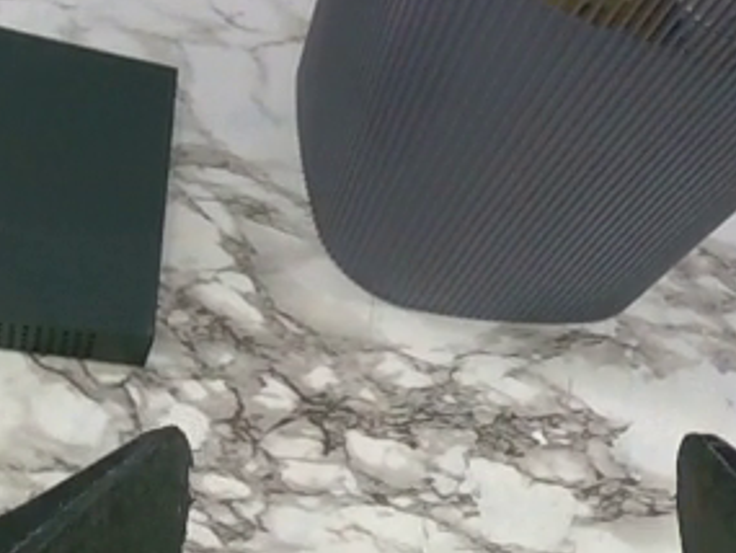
- The spot at (721, 497) closer than the spot at (246, 368)? Yes or no?
- Yes.
- Say which is more distant from the camera: the spot at (414, 182) or the spot at (677, 365). Reply in plain English.
- The spot at (677, 365), it's more distant.
- In this image, is the spot at (184, 197) over 64 centimetres away from the camera? Yes or no?
- No.
- From the camera's point of view, is the spot at (375, 347) more than 30 centimetres away? Yes or no?
- Yes.
- Depth reading at the spot at (130, 184)? Round it. Reply in plain English.
- 47 centimetres, roughly.
